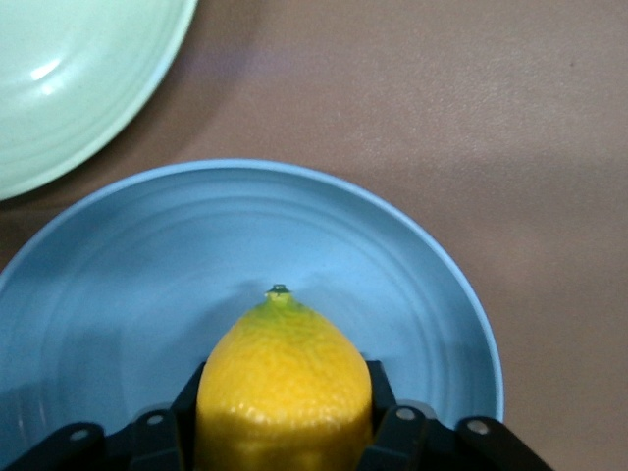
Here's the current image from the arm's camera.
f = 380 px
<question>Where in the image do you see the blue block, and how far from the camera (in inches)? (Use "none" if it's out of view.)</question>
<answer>none</answer>
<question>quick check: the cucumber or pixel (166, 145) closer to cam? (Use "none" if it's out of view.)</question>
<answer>none</answer>
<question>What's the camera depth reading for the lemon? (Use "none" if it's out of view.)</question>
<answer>~4.2 inches</answer>
